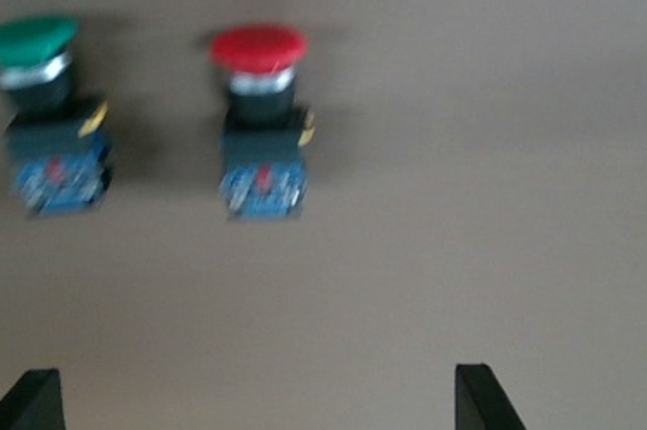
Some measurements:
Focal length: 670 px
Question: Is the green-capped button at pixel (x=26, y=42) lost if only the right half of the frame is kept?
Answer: yes

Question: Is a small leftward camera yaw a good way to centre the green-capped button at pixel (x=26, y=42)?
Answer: yes

